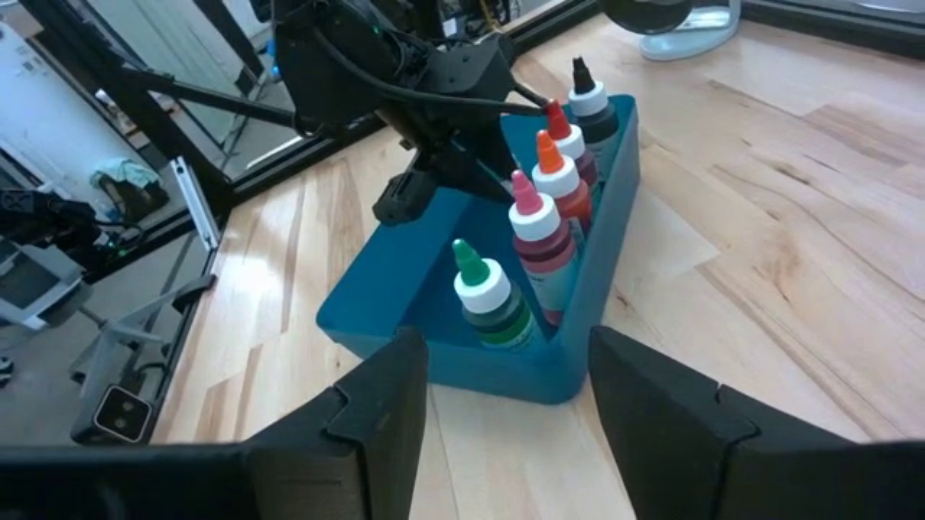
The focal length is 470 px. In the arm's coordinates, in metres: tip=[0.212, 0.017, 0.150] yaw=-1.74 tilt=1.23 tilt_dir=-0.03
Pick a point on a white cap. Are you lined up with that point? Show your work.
White cap: at (483, 296)
Where the gripper would land if it went straight down: below the image
Error right in the image ≈ -0.032 m
Error up in the image ≈ 0.101 m
Image right, in the arm's axes = (cos(yaw), sin(yaw)) = (cos(-1.74), sin(-1.74)) = (-0.168, -0.986)
Image up, in the arm's axes = (-sin(yaw), cos(yaw)) = (0.986, -0.168)
Move = error right * image right + error up * image up = -0.032 * (-0.168, -0.986) + 0.101 * (0.986, -0.168) = (0.105, 0.015) m
New position = tip + move = (0.212, 0.017) + (0.105, 0.015) = (0.317, 0.032) m
Length of the move = sqrt(0.105^2 + 0.015^2) = 0.106 m
Lined up (within 0.02 m)? 0.106 >= 0.02, so no
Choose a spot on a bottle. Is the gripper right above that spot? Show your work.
Bottle: at (544, 244)
Where the gripper would land if it went straight down: below the image
Error right in the image ≈ 0.001 m
Error up in the image ≈ 0.142 m
Image right, in the arm's axes = (cos(yaw), sin(yaw)) = (cos(-1.74), sin(-1.74)) = (-0.168, -0.986)
Image up, in the arm's axes = (-sin(yaw), cos(yaw)) = (0.986, -0.168)
Move = error right * image right + error up * image up = 0.001 * (-0.168, -0.986) + 0.142 * (0.986, -0.168) = (0.140, -0.025) m
New position = tip + move = (0.212, 0.017) + (0.140, -0.025) = (0.352, -0.008) m
Length of the move = sqrt(0.140^2 + (-0.025)^2) = 0.142 m
Lined up (within 0.02 m)? 0.142 >= 0.02, so no
